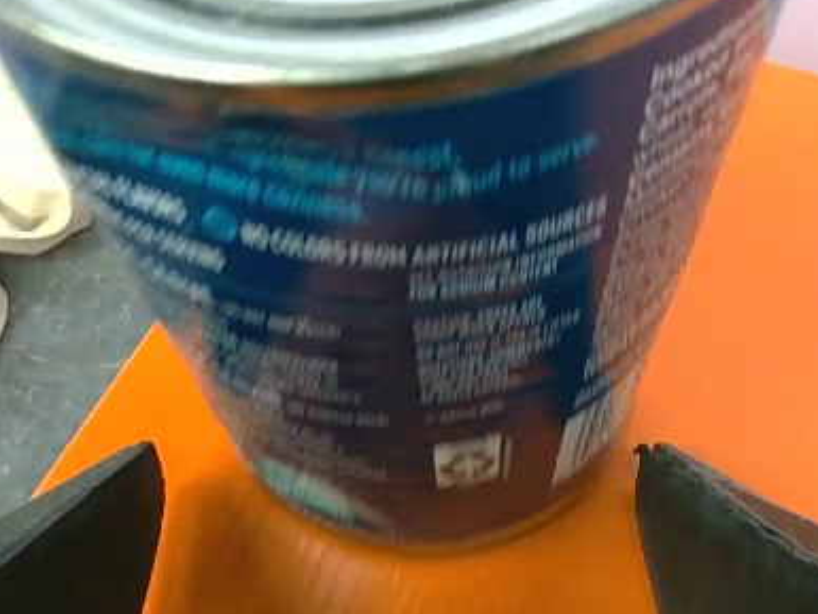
### From where this photo was taken, how far away is the blue-labelled can in mm?
Somewhere near 63 mm.

